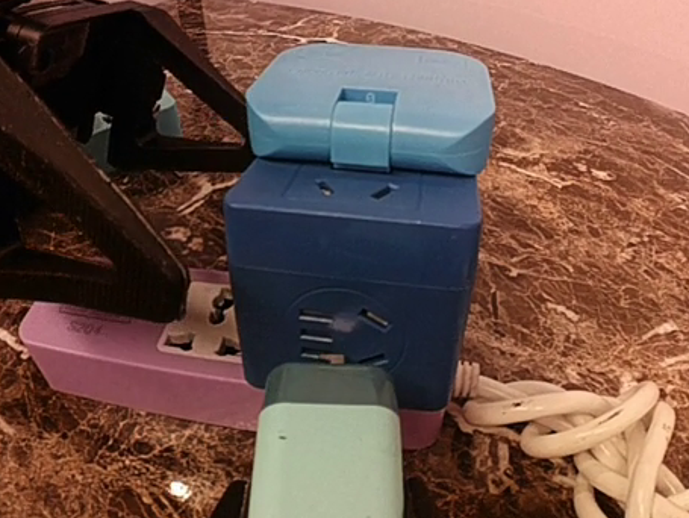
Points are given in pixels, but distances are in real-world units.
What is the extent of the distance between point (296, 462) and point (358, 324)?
1.77 inches

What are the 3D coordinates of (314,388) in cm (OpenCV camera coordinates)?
(-0.6, 2.5, 9.7)

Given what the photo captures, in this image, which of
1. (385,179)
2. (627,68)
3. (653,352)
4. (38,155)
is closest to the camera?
(38,155)

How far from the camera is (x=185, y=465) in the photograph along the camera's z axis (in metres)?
0.16

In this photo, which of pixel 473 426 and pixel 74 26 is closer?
pixel 74 26

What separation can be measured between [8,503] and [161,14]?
18.8 cm

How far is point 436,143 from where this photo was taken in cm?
11.7

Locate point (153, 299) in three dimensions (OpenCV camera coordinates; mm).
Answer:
(-44, 9, 114)

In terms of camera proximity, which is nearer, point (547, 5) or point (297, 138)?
point (297, 138)

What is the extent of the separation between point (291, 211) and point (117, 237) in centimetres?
3.9

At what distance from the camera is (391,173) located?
124 mm

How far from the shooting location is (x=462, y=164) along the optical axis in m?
0.12

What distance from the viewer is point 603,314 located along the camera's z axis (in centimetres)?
21.4

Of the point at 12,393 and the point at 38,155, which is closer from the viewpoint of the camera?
the point at 38,155

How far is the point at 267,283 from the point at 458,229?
4.6 centimetres

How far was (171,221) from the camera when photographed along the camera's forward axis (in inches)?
10.54

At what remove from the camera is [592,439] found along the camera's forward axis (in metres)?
0.14

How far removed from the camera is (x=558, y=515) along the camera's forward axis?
0.486 feet

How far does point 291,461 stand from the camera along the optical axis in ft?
0.27

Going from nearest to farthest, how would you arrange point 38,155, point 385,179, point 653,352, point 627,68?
1. point 38,155
2. point 385,179
3. point 653,352
4. point 627,68

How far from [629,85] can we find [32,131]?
49.3 centimetres

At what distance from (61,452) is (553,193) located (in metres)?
0.28

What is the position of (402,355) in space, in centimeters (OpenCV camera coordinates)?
(1.4, 2.3, 12.4)
